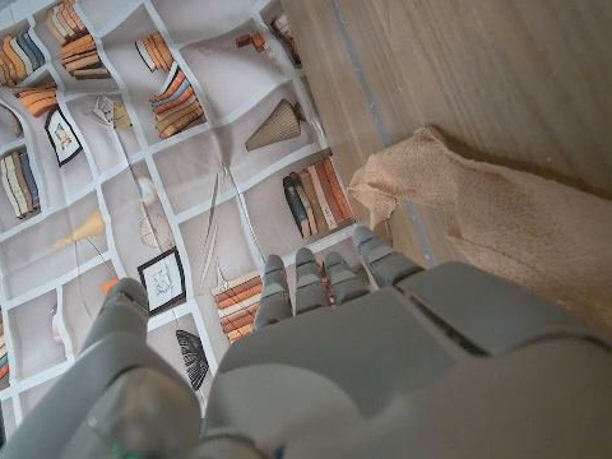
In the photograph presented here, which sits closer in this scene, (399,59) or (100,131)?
(399,59)

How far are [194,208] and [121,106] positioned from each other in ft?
0.906

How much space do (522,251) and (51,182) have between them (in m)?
0.846

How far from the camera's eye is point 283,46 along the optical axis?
1.996 feet

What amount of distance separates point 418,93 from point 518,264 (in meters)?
0.128

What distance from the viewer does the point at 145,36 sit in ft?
2.102

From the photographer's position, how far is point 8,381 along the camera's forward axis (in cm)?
52.7

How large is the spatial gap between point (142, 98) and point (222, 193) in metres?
0.283

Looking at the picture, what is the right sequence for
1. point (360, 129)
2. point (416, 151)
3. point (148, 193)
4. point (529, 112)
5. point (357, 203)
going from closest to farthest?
point (529, 112)
point (416, 151)
point (360, 129)
point (357, 203)
point (148, 193)

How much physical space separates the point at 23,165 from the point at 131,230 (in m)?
0.357

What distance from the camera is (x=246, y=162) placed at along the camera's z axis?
1.939 feet

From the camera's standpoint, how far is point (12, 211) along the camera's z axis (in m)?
0.589

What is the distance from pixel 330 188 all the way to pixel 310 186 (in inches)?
1.58

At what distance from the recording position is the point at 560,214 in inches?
5.55

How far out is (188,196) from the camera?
57.5cm

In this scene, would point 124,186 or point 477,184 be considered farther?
point 124,186

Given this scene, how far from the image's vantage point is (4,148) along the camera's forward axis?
0.610 meters

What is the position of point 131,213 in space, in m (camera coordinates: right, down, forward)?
(-0.372, -0.032, 0.558)

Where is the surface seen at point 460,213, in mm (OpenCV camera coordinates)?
(89, -8, 183)

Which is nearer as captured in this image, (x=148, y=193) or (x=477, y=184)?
(x=477, y=184)

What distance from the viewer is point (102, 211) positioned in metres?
0.564

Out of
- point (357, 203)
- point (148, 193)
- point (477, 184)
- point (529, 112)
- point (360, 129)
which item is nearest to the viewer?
point (529, 112)

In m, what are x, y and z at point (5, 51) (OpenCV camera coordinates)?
(-0.794, -0.435, 0.650)
